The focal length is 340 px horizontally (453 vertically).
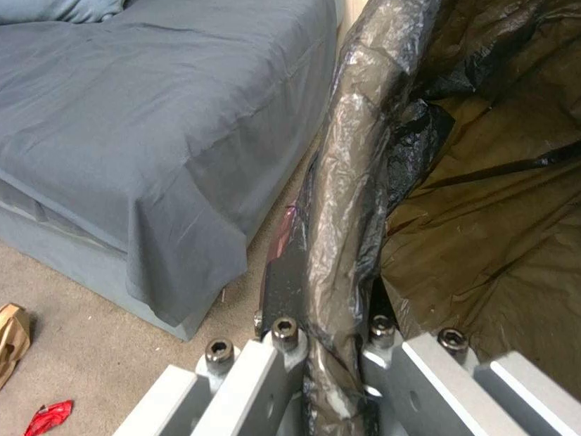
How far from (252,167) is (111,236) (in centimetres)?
22.0

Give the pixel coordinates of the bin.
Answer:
(513,197)

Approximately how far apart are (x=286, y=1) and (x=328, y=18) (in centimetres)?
11.6

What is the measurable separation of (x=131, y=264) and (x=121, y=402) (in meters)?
0.226

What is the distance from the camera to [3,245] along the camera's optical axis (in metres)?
0.799

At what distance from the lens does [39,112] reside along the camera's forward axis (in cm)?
53.4

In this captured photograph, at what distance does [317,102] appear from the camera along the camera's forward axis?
774 mm

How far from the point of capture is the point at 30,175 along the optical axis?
458 millimetres

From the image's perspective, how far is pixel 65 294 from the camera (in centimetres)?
67.7

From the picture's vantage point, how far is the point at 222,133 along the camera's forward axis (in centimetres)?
48.1

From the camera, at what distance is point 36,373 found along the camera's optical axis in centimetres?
57.9

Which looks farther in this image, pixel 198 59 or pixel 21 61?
pixel 21 61

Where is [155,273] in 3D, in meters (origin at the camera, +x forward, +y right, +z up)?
(0.435, -0.172, -0.053)

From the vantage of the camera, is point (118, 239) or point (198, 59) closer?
point (118, 239)

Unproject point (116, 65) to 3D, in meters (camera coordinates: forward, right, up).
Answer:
(0.612, -0.312, 0.205)

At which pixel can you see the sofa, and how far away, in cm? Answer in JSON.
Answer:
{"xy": [128, 105], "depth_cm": 50.5}

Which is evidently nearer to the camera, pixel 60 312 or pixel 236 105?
pixel 236 105

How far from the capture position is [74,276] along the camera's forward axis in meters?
0.661

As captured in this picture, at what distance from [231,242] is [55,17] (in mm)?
766
